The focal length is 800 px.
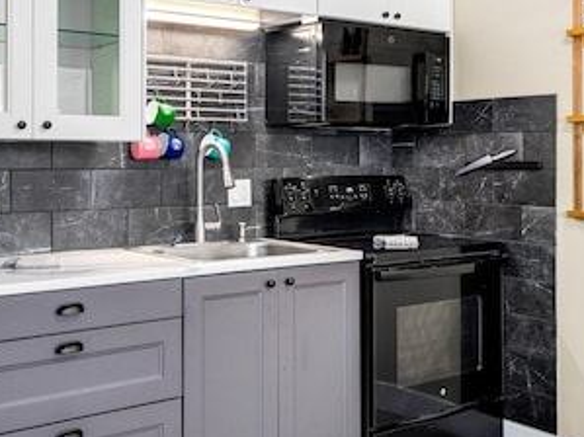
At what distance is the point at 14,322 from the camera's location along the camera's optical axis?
2176mm

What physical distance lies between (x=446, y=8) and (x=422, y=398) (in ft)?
5.34

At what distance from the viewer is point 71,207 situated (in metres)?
2.88

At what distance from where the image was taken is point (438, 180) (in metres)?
3.57

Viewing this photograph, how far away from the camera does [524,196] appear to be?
3245 millimetres

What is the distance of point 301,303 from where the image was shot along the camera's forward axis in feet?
9.19

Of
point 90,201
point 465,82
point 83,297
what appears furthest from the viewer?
point 465,82

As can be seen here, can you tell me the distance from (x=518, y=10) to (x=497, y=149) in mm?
568

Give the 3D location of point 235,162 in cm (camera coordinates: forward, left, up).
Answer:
(326, 23, 23)

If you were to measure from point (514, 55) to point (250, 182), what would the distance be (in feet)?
3.90

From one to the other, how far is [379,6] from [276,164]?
779 millimetres

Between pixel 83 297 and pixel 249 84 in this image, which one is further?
pixel 249 84

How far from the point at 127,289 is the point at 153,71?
1.00 meters

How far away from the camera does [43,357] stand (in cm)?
223

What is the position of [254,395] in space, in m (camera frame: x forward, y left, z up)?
(2.70, 0.12, -0.58)

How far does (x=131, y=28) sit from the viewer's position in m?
2.58

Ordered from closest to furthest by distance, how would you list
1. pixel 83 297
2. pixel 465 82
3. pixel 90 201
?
pixel 83 297 < pixel 90 201 < pixel 465 82

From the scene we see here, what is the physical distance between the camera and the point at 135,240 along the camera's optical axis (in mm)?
3032

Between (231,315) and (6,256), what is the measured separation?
79 centimetres

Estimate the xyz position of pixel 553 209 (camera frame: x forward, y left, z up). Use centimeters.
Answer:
(315, -101, 4)

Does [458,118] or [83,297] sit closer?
[83,297]

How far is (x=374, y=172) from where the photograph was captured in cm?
371

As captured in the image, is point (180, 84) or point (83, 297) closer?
point (83, 297)
